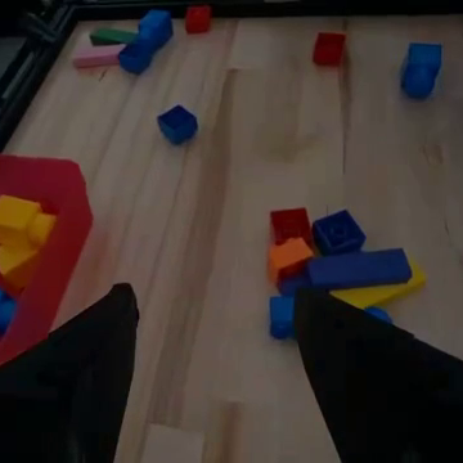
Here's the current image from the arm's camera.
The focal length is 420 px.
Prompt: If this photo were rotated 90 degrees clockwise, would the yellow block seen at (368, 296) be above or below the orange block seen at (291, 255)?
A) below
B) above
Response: A

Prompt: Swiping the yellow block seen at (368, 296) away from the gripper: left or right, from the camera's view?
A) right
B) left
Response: A

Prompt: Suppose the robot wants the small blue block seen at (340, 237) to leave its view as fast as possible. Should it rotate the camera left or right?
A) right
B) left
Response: B

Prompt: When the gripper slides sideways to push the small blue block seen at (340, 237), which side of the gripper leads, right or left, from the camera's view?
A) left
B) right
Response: B

